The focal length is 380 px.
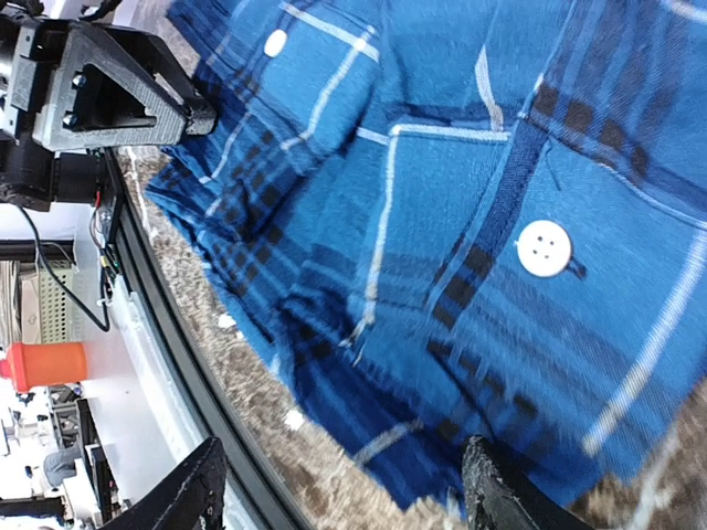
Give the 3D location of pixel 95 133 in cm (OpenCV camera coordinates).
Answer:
(-12.5, -6.7, 15.5)

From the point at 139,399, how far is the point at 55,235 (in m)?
0.47

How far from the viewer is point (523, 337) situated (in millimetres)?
82

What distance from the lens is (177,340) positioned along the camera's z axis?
0.812 feet

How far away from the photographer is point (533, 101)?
0.08m

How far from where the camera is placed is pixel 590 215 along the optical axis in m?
0.07

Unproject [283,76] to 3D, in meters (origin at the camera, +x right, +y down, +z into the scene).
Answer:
(-0.024, -0.076, 0.137)

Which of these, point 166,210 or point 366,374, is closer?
point 366,374

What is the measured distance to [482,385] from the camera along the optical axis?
92mm

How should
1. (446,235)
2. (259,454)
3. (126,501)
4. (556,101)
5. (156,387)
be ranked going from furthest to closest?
(126,501) > (156,387) > (259,454) > (446,235) > (556,101)

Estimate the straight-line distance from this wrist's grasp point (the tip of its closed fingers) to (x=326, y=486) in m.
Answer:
0.07

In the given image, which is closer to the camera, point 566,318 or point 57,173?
point 566,318

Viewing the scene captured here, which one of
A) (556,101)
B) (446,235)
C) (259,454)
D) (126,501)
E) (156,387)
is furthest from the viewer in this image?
(126,501)

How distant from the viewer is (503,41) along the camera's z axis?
0.08m

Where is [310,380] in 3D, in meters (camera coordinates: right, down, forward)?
(-0.011, 0.037, 0.119)

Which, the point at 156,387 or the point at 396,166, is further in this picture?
the point at 156,387

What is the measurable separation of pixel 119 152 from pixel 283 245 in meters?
0.34

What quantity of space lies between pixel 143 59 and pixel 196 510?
9.03 inches

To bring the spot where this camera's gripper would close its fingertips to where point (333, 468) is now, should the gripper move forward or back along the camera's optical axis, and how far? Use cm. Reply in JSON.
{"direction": "forward", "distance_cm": 5.3}

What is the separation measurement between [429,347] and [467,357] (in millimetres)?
12

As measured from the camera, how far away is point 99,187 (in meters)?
0.38

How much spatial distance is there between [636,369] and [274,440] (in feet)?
0.53

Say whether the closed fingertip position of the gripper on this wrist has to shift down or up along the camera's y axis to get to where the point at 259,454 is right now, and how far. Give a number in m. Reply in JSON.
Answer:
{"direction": "down", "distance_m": 0.050}

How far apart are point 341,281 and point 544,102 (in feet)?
0.28

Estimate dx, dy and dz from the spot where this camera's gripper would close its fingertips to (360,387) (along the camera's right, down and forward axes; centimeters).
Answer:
(0.5, -1.4, 2.0)

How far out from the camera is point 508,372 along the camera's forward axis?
8.5cm

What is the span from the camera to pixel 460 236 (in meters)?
0.09
